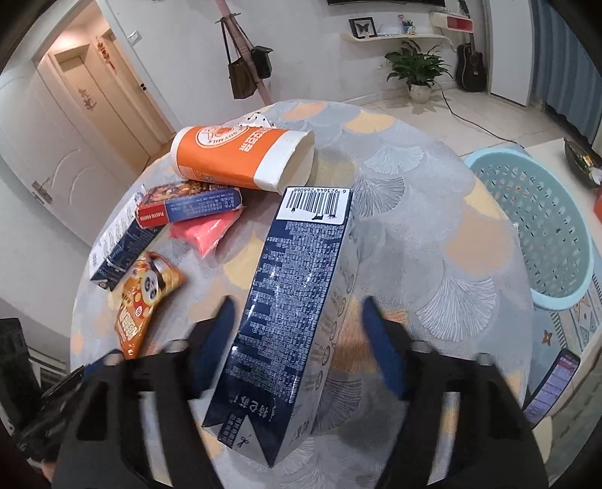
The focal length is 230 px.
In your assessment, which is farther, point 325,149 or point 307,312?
point 325,149

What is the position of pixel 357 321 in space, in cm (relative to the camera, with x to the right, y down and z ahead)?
(3.3, 4.5, 13.0)

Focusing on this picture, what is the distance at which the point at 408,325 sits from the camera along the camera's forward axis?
11.9cm

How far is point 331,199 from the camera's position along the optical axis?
0.365 ft

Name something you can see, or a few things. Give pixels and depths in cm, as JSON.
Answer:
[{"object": "carton", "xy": [294, 301], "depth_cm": 9.4}]

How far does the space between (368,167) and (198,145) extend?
0.465ft

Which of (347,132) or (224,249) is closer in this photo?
(224,249)

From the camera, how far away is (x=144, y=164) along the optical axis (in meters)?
2.404

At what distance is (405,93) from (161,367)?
2183 mm

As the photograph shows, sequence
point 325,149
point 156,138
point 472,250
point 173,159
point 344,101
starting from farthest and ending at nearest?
point 156,138 > point 344,101 > point 325,149 > point 173,159 > point 472,250

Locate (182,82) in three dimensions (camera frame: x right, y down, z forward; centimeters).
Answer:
(-80.3, -110.0, 113.4)

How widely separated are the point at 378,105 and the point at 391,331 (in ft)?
6.341

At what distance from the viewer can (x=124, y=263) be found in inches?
8.46

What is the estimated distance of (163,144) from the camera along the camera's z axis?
2.585 metres

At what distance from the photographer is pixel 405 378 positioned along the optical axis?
5.9 centimetres

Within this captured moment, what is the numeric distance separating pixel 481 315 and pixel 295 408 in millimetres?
116

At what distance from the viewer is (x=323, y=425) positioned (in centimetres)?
10.3

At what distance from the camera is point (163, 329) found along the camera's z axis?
167 millimetres
